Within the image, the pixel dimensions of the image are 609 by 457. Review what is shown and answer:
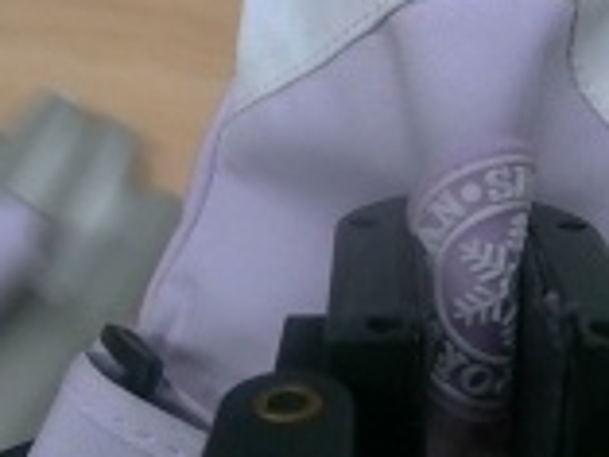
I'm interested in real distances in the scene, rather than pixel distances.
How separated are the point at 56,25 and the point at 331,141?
0.325 metres

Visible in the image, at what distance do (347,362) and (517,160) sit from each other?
0.117 feet

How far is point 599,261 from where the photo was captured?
0.088 m

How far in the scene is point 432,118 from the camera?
9.8 centimetres

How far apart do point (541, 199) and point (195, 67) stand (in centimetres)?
28.4

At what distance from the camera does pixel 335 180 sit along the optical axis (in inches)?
4.71

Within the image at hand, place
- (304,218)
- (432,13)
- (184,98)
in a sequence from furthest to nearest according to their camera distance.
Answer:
(184,98) → (304,218) → (432,13)

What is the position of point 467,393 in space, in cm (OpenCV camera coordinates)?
(1.9, 1.9, 9.5)

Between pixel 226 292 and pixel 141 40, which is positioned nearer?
pixel 226 292

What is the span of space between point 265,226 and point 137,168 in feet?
0.750

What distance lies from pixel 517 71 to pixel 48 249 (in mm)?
239

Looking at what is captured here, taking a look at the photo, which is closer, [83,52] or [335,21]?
[335,21]

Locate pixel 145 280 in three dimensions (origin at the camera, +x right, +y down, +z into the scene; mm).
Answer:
(-53, 18, 294)

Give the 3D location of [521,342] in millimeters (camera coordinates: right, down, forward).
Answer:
(24, 13, 91)

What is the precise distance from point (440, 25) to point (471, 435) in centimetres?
4.7

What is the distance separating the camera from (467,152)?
0.318 feet

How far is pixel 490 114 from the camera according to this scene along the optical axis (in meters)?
0.096

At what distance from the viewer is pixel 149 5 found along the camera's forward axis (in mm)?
408

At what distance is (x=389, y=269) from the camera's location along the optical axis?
0.089 meters

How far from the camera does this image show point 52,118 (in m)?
0.344

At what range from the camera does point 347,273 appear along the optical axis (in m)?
0.089

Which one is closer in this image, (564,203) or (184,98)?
(564,203)

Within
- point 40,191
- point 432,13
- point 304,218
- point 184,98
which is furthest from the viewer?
point 184,98
